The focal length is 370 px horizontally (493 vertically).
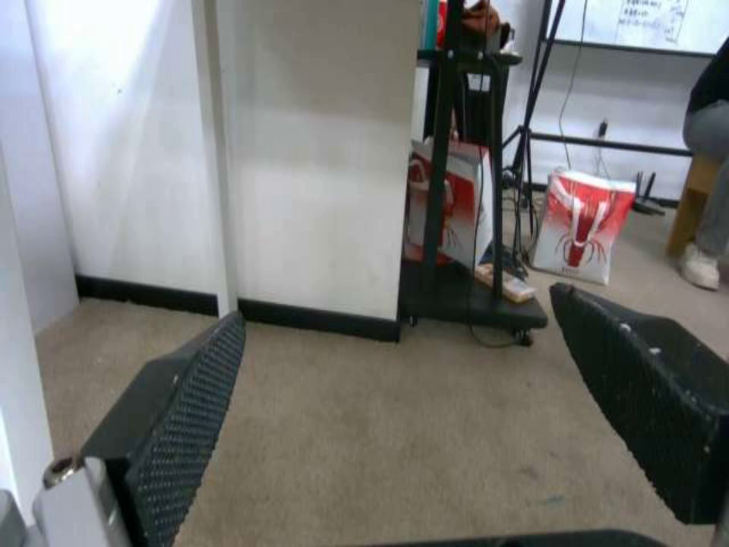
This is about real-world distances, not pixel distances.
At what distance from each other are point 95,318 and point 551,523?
112.7 cm

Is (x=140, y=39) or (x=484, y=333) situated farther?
(x=484, y=333)

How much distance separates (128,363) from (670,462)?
1008mm

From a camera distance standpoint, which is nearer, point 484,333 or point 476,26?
point 476,26

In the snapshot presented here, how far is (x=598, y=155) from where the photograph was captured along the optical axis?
272.6 cm

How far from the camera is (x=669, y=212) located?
265.8cm

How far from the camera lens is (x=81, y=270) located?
3.462 feet

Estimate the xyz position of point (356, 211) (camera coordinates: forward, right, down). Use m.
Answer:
(0.932, -0.019, -0.125)

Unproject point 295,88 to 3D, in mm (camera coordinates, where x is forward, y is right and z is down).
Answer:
(862, -161, -331)

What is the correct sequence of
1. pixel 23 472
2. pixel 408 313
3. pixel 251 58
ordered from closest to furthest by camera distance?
pixel 23 472 → pixel 251 58 → pixel 408 313

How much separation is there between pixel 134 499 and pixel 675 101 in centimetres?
353.2

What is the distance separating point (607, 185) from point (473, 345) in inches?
32.92

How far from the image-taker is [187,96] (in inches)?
35.04

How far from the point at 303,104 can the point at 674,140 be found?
306.0 cm

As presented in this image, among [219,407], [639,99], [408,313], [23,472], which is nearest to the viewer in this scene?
[219,407]

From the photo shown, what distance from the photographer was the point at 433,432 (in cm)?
77.3

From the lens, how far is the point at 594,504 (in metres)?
0.663

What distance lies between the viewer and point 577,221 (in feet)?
4.674

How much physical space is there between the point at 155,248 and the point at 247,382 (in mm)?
427

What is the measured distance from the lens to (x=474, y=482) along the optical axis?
2.234ft

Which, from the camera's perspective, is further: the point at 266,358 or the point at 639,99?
the point at 639,99

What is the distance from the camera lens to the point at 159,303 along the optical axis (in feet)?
3.460

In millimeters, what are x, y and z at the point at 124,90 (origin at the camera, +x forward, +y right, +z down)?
(900, -590, -345)
